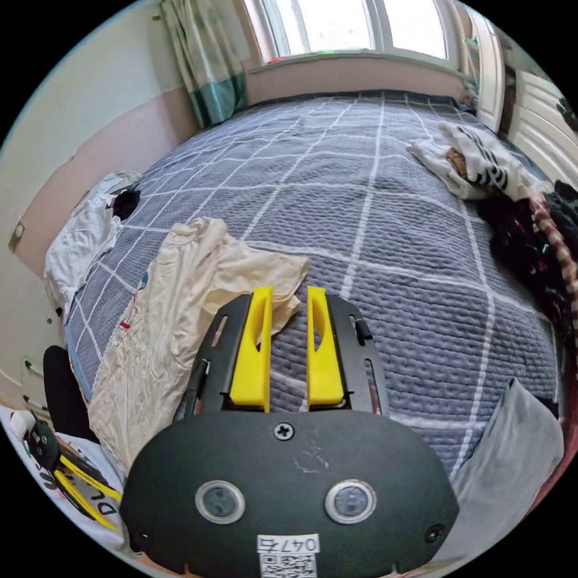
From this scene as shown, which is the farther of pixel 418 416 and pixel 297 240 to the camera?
pixel 297 240

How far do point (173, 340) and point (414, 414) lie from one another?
0.946 feet

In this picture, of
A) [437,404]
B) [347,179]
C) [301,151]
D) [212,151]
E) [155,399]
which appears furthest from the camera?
[212,151]

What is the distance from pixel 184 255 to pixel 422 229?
1.310ft

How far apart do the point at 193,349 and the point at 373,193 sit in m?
0.367

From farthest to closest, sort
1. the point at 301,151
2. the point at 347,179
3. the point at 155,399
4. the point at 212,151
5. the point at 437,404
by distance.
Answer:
the point at 212,151 > the point at 301,151 > the point at 347,179 > the point at 155,399 > the point at 437,404

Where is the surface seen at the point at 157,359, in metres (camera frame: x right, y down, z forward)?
(-0.187, 0.099, 0.210)

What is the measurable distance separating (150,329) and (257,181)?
0.384 meters

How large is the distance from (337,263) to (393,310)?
3.62 inches

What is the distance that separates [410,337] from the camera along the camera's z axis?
0.538 ft

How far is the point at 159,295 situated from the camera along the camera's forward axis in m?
0.267

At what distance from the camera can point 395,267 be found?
0.679 feet

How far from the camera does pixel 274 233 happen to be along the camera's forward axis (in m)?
0.284

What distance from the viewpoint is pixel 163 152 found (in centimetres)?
111.1

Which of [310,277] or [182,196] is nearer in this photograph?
[310,277]

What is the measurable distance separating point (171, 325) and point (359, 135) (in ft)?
2.281

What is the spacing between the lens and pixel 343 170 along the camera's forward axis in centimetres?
33.5

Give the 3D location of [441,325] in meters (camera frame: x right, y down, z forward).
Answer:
(0.167, 0.040, 0.158)

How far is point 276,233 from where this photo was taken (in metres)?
0.283

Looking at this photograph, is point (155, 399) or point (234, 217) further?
point (234, 217)

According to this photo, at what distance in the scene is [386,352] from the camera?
166 millimetres

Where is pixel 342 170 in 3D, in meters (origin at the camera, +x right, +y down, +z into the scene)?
(0.112, -0.251, 0.334)

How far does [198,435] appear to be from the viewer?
0.137 feet
